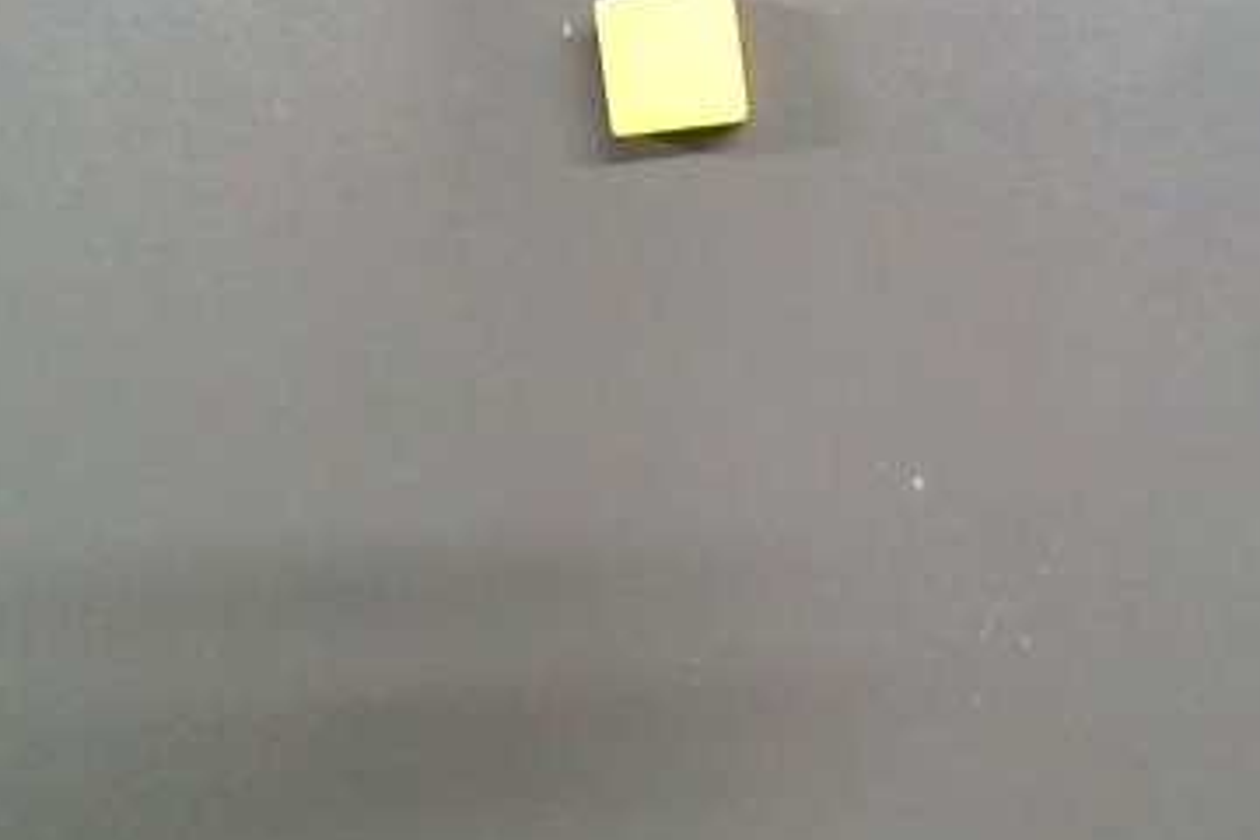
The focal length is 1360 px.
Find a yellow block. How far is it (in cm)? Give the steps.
Position in the image: (673, 75)
Edge pixels: (605, 68), (740, 50)
Apparent size = sqrt((740 - 605)^2 + (68 - 50)^2) = 136 px
Actual size ≈ 5.0 cm
Distance from the camera = focal length * actual size / apparent size = 1360 * 5.0 / 136 = 50.0 cm
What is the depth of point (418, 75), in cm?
54.5
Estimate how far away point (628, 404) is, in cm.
57.2
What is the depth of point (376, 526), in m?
0.585
